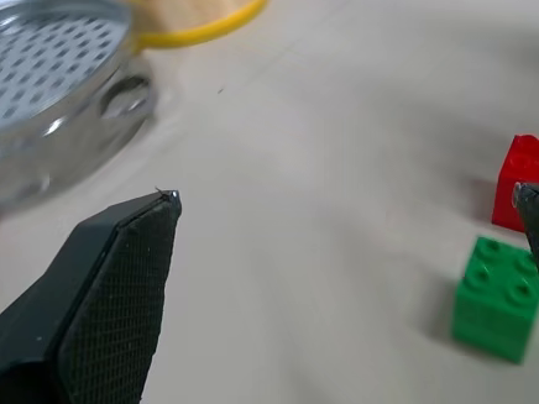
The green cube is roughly 0.03 metres across.
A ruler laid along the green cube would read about 0.04 metres.
